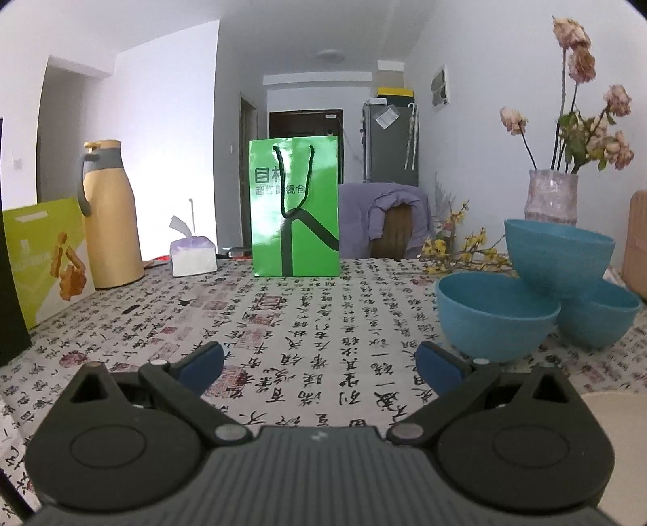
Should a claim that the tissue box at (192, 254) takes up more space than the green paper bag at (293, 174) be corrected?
Yes.
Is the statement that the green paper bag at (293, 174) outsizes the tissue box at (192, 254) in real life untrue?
No.
